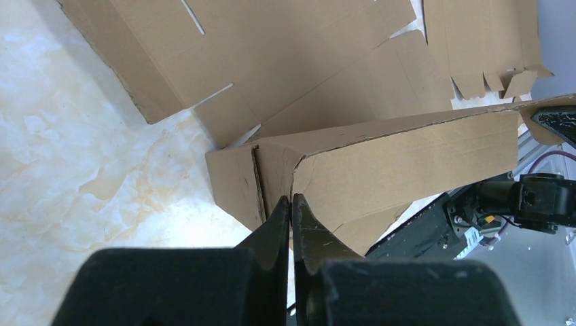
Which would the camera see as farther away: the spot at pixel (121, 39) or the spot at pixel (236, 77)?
The spot at pixel (236, 77)
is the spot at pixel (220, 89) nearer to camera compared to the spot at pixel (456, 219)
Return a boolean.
True
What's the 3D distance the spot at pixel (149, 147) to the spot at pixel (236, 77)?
Around 126 millimeters
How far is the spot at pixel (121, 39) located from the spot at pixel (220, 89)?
Around 107 millimeters
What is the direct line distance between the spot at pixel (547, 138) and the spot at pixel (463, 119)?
Around 104 millimeters
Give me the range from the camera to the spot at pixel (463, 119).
Around 235 millimeters
